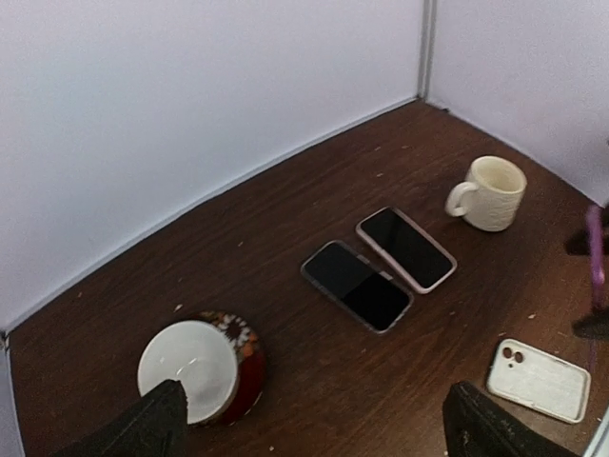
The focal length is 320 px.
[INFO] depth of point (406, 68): 72.7 cm
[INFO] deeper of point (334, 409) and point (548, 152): point (548, 152)
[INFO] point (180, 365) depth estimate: 33.6 cm
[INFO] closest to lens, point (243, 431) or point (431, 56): point (243, 431)
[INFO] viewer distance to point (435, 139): 64.8 cm
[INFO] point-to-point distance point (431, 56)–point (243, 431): 91.2 cm
